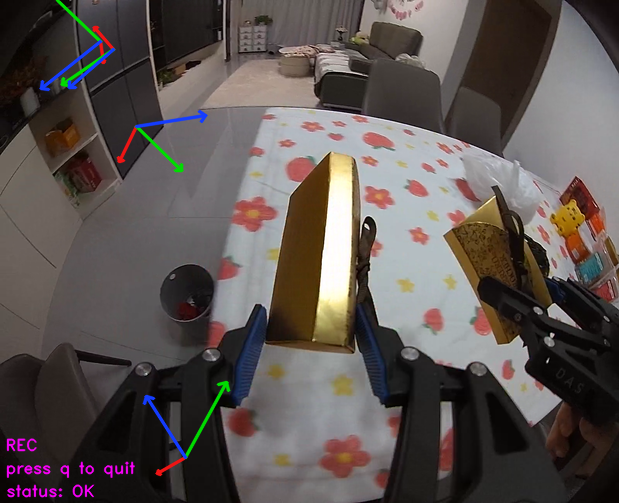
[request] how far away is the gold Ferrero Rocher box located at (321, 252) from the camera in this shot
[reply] Depth: 0.102 m.
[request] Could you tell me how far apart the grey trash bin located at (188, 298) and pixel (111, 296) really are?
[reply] About 0.525 m.
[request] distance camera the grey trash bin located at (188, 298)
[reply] I'd estimate 0.928 m.
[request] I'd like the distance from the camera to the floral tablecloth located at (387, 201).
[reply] Around 0.388 m.
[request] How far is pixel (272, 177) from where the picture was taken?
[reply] Estimated at 0.390 m.
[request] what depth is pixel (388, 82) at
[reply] Close to 0.794 m.
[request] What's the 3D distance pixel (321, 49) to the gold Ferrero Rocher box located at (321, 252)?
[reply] It comes to 3.882 m.
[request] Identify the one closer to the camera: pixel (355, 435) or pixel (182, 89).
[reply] I'd say pixel (355, 435).
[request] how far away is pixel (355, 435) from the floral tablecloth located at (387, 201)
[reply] About 0.351 m, straight-line.
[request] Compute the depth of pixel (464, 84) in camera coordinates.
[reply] Somewhere near 1.488 m.
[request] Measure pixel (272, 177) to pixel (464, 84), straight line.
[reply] Estimated: 2.384 m.
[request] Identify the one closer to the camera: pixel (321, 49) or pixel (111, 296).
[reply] Pixel (111, 296).
